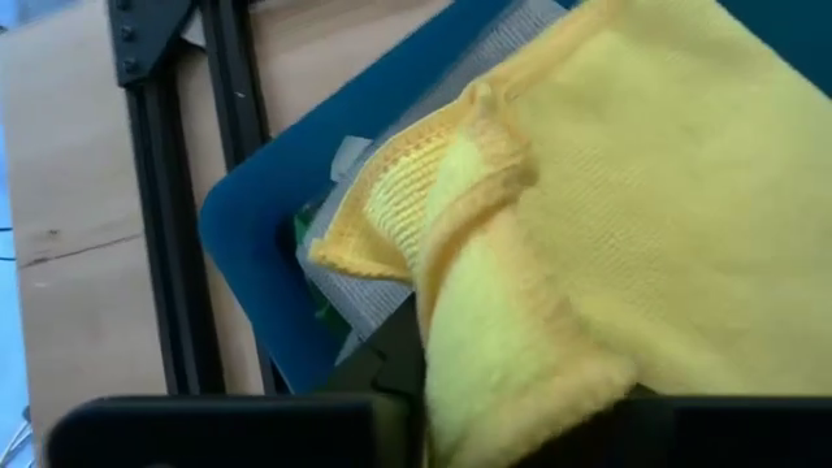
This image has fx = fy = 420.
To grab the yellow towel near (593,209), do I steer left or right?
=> right
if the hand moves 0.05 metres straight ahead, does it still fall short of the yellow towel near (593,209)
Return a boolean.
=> false
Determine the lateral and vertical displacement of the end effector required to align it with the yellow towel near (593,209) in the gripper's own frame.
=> right 0.042 metres; up 0.020 metres
